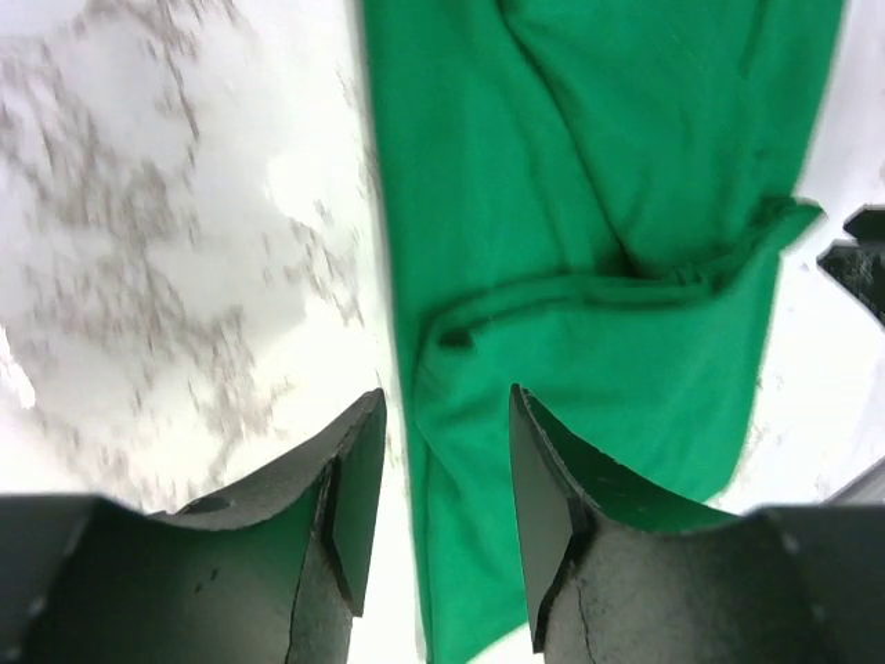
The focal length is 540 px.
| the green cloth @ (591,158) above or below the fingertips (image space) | above |
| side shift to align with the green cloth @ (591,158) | right 2.0 inches |
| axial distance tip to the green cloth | 3.4 inches |
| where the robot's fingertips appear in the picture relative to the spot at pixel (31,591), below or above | above |
